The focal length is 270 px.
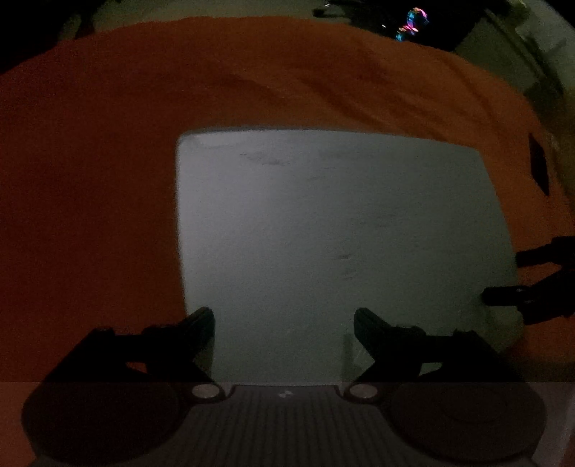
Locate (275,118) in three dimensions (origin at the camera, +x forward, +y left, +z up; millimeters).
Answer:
(228, 10, 117)

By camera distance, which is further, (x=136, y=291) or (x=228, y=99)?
(x=228, y=99)

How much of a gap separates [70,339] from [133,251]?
0.09 m

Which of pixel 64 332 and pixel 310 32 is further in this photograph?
pixel 310 32

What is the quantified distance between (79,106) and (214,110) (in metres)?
0.16

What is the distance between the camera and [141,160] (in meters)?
0.19

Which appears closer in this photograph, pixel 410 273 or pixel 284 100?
pixel 410 273

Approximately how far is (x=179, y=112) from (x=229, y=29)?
170mm

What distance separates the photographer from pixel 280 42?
0.873 feet

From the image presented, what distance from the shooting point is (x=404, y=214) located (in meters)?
0.19

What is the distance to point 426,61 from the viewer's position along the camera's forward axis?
1.086ft

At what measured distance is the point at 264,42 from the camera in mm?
262

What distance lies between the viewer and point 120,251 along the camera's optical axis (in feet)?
0.56

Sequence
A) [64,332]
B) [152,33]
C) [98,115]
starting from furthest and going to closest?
[152,33]
[98,115]
[64,332]

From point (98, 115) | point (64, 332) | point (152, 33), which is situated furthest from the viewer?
point (152, 33)

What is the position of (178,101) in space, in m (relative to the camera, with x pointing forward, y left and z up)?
(0.215, 0.104, 0.138)

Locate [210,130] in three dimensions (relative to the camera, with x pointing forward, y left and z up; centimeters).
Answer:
(21.2, 6.7, 10.0)

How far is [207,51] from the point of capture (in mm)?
242

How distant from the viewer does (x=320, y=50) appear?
27.4cm

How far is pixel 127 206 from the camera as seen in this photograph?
180 mm

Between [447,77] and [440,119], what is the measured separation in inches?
5.94

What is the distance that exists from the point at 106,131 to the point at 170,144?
0.07 m

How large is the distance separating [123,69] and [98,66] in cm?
4.8
